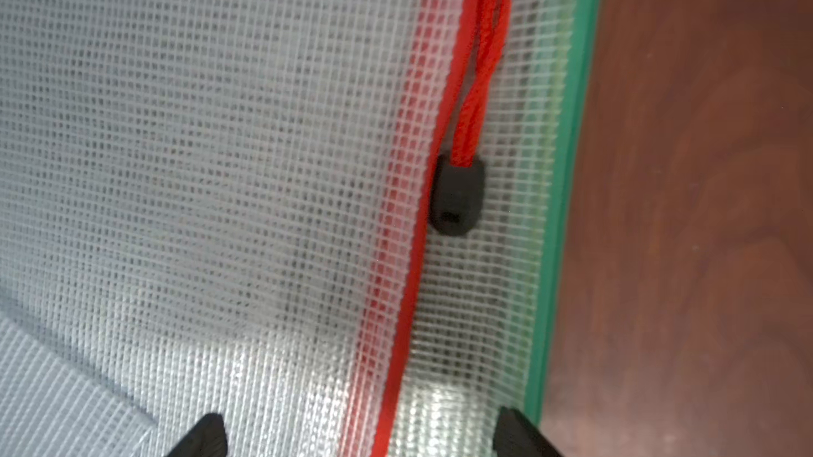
Operator: As the gripper's camera sees it, which way, up or down, to aim at the red-zipped pouch located at (186, 102)?
Robot: Up.
Operator: How far do the fingertips need to slide left or right to match up with the red-zipped pouch located at (186, 102) (centimetres)?
Robot: Roughly 5.8 cm left for the red-zipped pouch located at (186, 102).
Operator: Depth to the red-zipped pouch located at (186, 102), please. Answer in centimetres.
Robot: The camera is 11.9 cm from the red-zipped pouch located at (186, 102).
